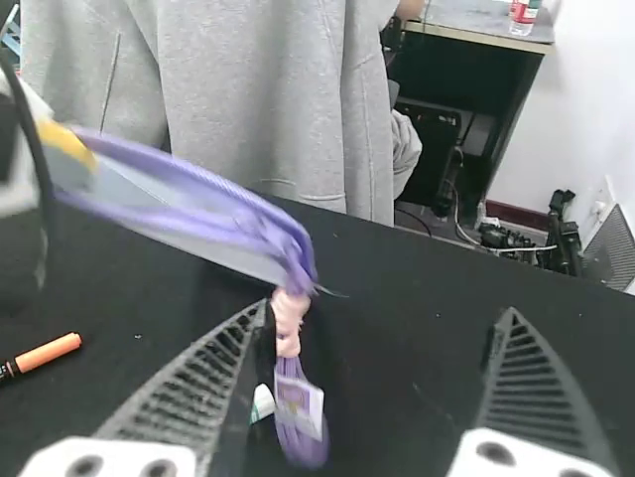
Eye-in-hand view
(1) depth of pixel <218, 72> relative to pixel <589, 367>, how much more
(a) 260mm
(b) 47mm
(c) 147mm
(d) 83mm
Solution: a
(2) Depth to pixel <444, 362>, please.
(a) 1282mm
(b) 657mm
(c) 172mm
(d) 336mm
Solution: d
(3) What's the camera's distance to pixel <392, 290>?
(a) 136mm
(b) 229mm
(c) 385mm
Solution: c
(4) If you stretched a string from pixel <218, 72> straight to pixel <622, 419>, how long would it be?
(a) 2313mm
(b) 1144mm
(c) 566mm
(d) 4677mm
Solution: c
(5) What's the range from the camera to pixel <122, 342>?
(a) 1023mm
(b) 325mm
(c) 477mm
(d) 699mm
Solution: b
